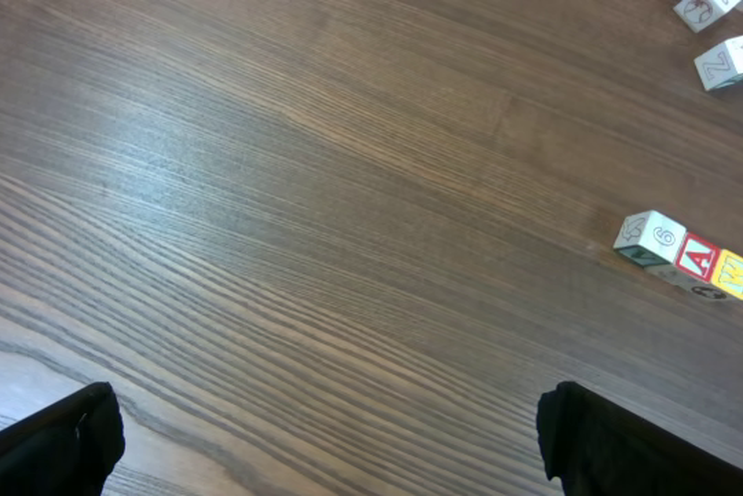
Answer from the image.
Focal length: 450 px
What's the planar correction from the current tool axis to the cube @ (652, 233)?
right 0.234 metres and down 0.061 metres
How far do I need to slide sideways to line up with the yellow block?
right 0.297 metres
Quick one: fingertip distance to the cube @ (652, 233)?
0.333 metres
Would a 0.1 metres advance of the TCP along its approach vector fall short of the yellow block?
yes
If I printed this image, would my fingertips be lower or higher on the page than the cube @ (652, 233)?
lower
